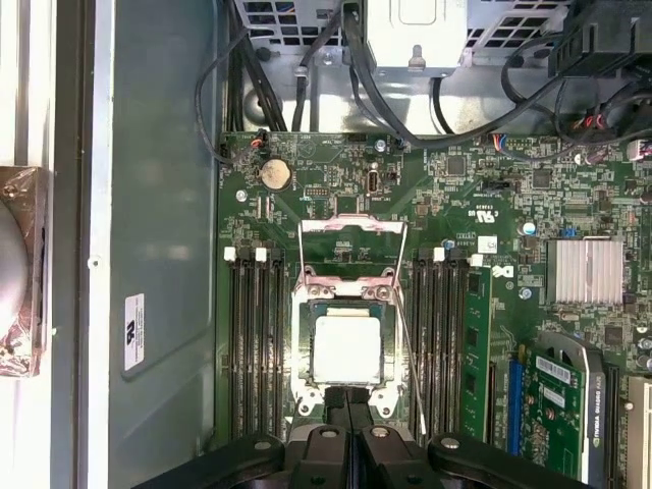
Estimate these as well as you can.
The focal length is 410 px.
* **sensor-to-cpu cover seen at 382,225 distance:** 27.3 cm
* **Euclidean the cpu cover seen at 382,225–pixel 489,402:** 14.0 cm
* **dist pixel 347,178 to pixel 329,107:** 5.7 cm
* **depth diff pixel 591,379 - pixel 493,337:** -7.0 cm
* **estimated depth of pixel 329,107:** 29.1 cm
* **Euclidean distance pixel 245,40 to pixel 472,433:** 30.1 cm
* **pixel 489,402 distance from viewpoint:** 27.2 cm
